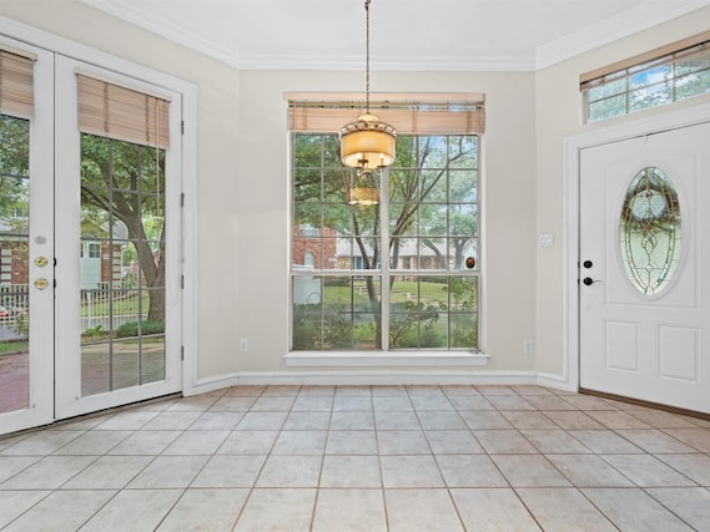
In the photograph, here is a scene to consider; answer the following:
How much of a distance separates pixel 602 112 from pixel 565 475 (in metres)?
2.92

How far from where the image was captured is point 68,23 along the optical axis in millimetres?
2750

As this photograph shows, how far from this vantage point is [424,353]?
12.1ft

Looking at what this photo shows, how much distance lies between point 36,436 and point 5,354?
0.56 m

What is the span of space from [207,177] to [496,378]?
321 centimetres

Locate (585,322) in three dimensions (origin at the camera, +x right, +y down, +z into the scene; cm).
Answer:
(201, 49, 334)

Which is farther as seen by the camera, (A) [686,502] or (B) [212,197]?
(B) [212,197]

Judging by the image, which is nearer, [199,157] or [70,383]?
[70,383]

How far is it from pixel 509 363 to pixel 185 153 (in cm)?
347

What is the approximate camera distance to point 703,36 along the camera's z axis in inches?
110

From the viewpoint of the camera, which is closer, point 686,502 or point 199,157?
point 686,502

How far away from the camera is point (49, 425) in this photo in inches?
104

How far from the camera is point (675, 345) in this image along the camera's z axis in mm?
2889

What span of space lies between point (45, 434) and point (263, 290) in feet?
5.96

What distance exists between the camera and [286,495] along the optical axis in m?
1.86

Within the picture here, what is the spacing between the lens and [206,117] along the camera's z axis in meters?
3.44

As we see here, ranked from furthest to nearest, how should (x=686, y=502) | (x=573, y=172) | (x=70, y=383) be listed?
(x=573, y=172) → (x=70, y=383) → (x=686, y=502)

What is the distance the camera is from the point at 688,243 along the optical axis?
9.27ft

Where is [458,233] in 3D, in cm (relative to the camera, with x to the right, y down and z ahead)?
(101, -31, 374)

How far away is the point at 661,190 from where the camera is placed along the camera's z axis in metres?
2.96

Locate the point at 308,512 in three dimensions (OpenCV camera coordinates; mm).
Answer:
(-204, 1098, 1723)

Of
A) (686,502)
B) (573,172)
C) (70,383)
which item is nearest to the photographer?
(686,502)

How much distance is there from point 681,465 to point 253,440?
2475 mm
